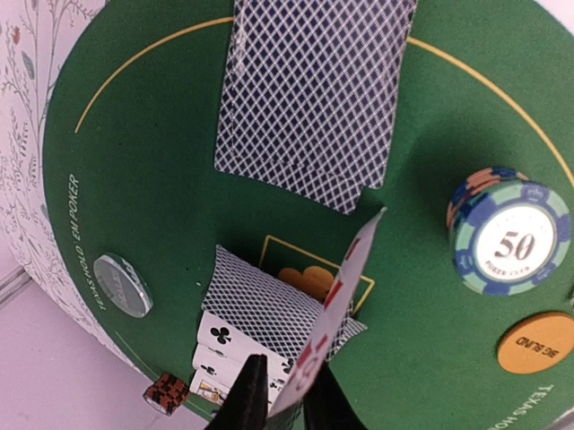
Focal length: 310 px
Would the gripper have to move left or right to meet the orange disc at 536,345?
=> right
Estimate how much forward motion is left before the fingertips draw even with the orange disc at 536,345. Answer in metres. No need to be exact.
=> 0.01 m
